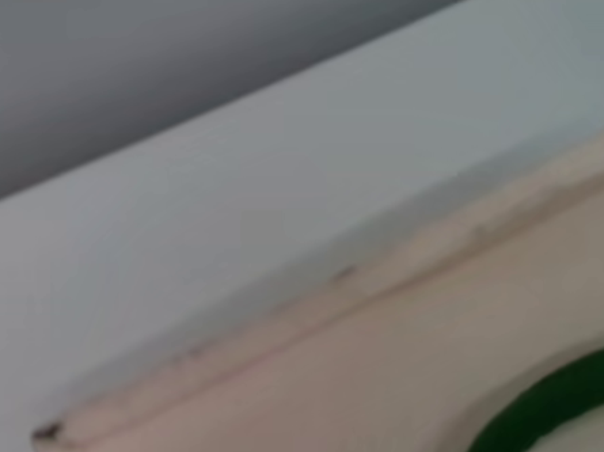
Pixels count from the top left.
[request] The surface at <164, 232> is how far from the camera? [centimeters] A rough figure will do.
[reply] 34
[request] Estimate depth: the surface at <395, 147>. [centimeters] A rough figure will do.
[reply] 36
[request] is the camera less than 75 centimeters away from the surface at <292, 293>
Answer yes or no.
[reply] Yes
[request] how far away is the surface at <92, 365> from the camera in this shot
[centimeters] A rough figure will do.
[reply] 31
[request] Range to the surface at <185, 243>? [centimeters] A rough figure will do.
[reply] 33
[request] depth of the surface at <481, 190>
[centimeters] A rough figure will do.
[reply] 34
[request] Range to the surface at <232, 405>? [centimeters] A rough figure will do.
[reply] 27
